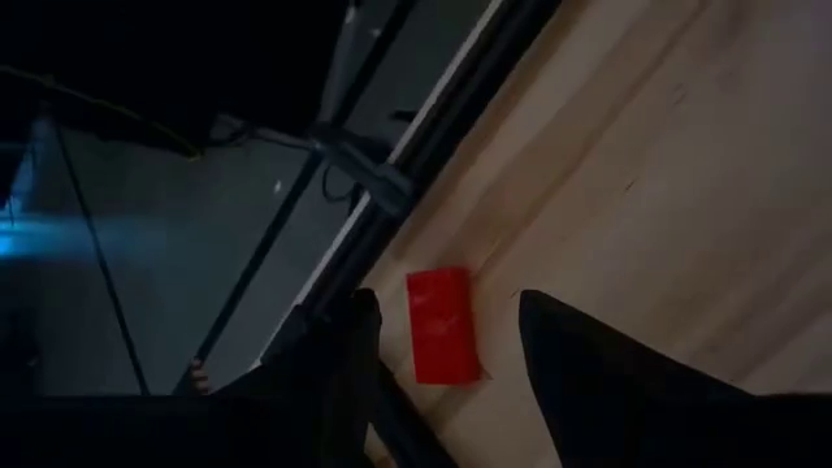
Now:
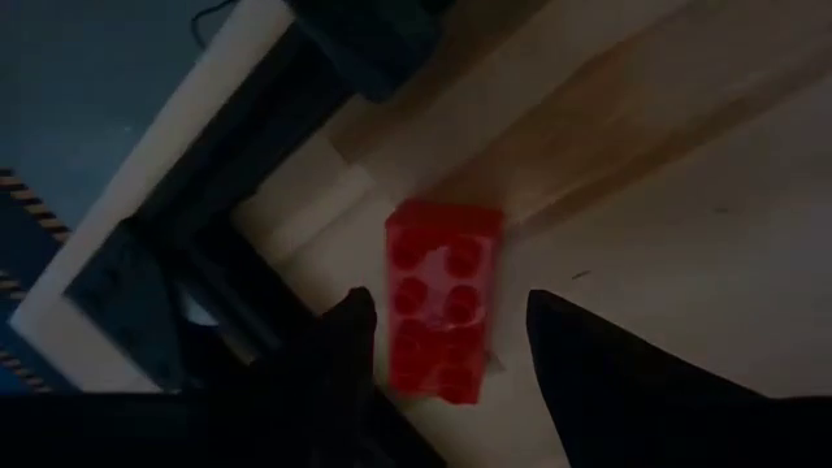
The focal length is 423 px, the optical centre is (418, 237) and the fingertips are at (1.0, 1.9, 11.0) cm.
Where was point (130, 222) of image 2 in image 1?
[297, 305]
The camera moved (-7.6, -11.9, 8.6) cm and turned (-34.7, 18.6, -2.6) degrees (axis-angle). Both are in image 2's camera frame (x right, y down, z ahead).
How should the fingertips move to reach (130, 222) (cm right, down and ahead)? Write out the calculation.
In image 1: (297, 305)
Lens distortion: small
Without the rotation = (297, 305) rotated by (34.7, -18.6, 2.6) degrees = (101, 8)
Disparity in y = 8 - 222 = -214 px
Pixels from centre = 8 - 237 = -229 px
Depth = (focal length × move down - pixels from centre × move ahead) / disparity = (423 × (-11.9) - (-229) × 8.6) / (-214) = (-5033.7 - (-1969.4)) / (-214) = -3064.3 / (-214) = 14.3 cm
Right of the camera ≈ -9.9 cm
Down from the camera ≈ -0.5 cm
Offset = (right, down, depth) - fingertips = (-9.9, -0.5, 14.3) - (1.0, 1.9, 11.0) = (-10.9, -2.4, 3.3) cm
Would the fingertips close on that exact spot? no
